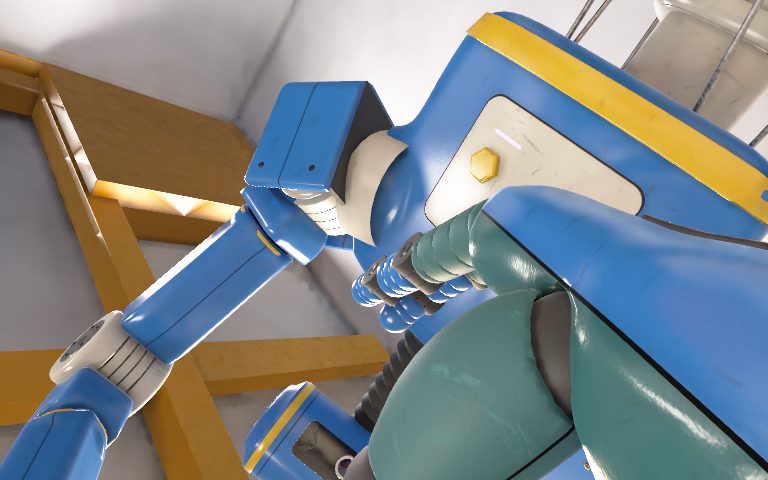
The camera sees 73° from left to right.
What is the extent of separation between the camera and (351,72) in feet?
9.021

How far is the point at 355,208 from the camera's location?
1.742 ft

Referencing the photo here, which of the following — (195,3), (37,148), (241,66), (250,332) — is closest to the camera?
(250,332)

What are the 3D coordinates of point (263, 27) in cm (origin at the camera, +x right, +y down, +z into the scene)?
(-72.7, -128.1, 310.3)

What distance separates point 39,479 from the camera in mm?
396

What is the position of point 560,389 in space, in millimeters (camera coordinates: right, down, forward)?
(27, 23, 80)

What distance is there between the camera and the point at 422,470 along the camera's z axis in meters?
0.087

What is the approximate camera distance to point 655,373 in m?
0.061

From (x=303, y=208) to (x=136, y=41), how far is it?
8.877 ft

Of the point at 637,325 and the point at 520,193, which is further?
the point at 520,193

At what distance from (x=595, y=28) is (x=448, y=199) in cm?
179.7

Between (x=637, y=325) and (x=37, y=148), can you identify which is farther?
(x=37, y=148)

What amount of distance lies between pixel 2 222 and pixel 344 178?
182.3 centimetres

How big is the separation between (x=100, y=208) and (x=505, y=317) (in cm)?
208.9

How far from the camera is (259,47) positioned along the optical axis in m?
3.170

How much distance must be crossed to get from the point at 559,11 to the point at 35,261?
213.6 cm

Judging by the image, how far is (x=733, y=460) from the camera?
5.1 centimetres

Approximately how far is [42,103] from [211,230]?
0.946 metres

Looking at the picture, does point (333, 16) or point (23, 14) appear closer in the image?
point (23, 14)

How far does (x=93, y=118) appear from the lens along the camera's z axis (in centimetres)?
226.2

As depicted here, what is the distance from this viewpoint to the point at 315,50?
9.709 ft

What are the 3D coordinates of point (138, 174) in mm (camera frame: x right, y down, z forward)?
(-997, -266, 2089)

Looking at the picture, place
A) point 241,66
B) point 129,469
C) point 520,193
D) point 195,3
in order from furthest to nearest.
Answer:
1. point 241,66
2. point 195,3
3. point 129,469
4. point 520,193
